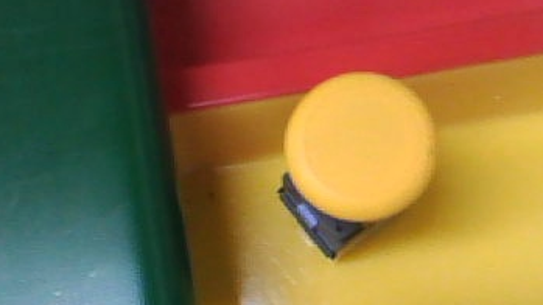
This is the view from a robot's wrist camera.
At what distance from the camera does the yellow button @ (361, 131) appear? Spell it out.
Nineteen centimetres
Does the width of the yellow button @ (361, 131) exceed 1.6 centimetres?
Yes
